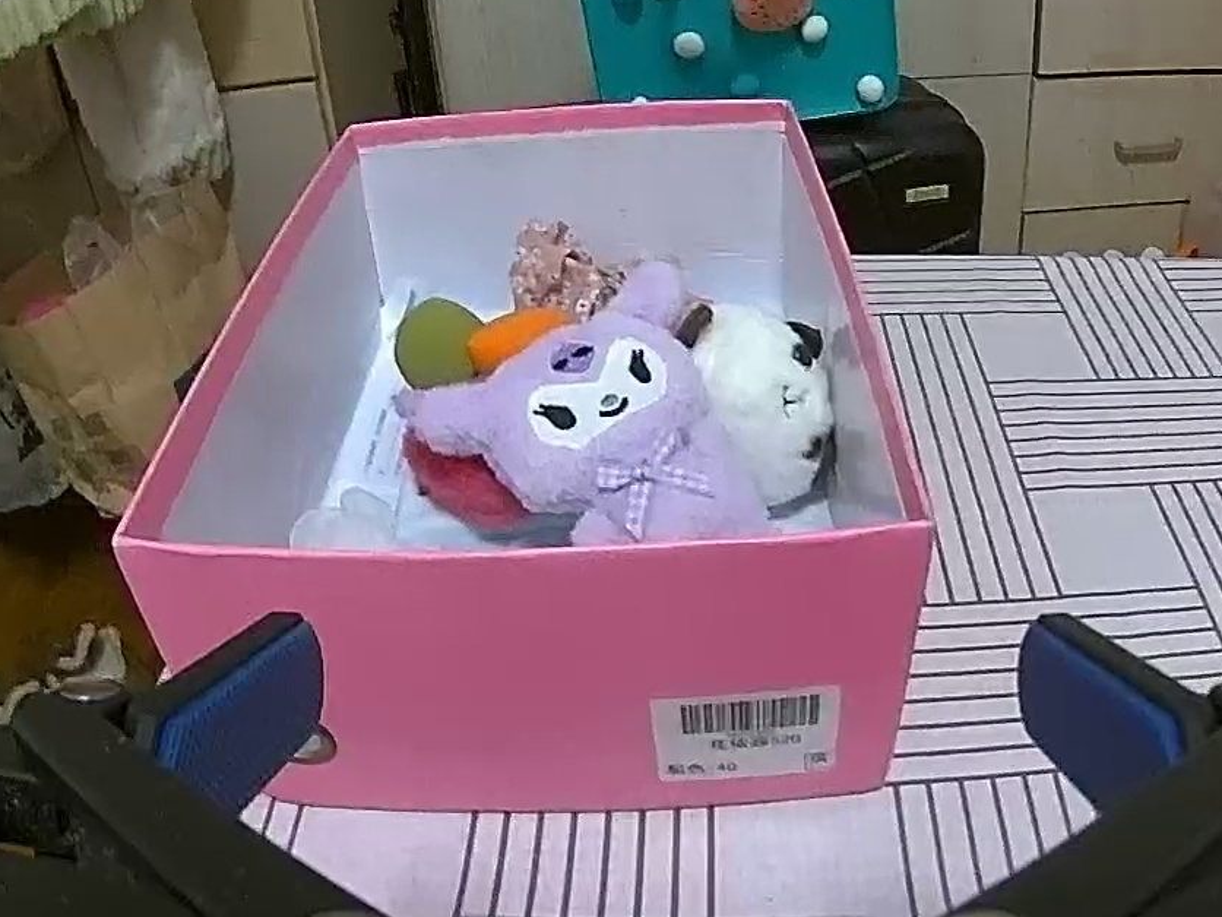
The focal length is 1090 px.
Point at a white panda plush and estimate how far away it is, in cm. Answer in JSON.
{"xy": [776, 379], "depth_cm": 36.8}
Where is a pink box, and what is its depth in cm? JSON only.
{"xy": [499, 664], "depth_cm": 25.5}
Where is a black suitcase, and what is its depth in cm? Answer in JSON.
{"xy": [902, 185], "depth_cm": 102.8}
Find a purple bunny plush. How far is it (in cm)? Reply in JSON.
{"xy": [602, 419], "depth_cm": 33.6}
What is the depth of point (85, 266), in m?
1.09
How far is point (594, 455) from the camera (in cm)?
33.2
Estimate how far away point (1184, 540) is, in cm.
37.1
